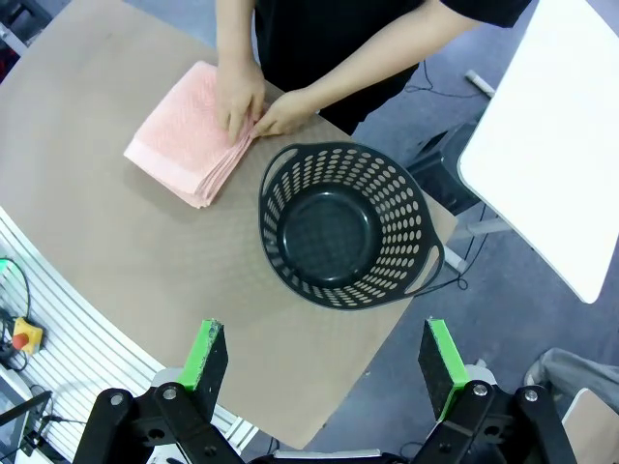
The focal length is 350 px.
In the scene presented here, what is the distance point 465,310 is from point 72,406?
1.745 metres

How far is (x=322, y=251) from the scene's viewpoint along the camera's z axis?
2.222 ft

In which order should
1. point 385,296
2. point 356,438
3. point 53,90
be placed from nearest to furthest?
1. point 385,296
2. point 53,90
3. point 356,438

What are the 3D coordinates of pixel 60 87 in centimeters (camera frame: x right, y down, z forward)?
(-61.6, -37.3, 64.5)

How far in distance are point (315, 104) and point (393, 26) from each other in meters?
0.197

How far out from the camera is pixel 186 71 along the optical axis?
68.0cm

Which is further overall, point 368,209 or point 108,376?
point 108,376

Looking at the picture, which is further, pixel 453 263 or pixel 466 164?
pixel 453 263

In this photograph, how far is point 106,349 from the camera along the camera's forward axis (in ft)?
2.460

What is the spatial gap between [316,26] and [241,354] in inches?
24.73

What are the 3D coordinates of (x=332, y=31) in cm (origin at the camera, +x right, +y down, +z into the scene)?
(3.8, -36.9, 54.7)

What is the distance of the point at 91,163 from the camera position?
0.644 metres

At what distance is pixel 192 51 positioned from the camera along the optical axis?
0.686 metres

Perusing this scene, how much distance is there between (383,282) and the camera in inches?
22.80

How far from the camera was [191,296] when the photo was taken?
648 mm

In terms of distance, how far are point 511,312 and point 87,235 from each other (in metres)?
1.953

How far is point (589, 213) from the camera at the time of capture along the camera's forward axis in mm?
773
